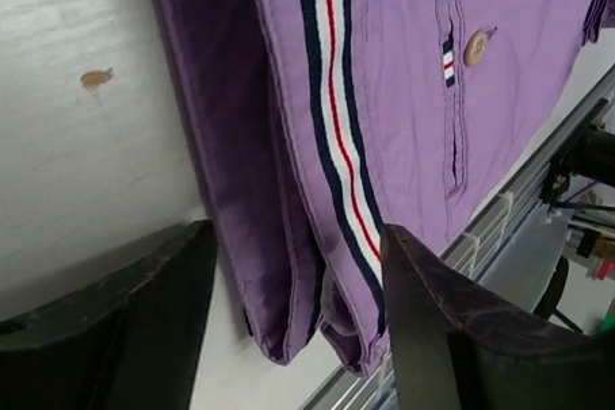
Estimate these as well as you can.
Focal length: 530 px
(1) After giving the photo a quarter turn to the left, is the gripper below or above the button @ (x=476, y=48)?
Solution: below
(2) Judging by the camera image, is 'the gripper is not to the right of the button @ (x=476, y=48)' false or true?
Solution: true
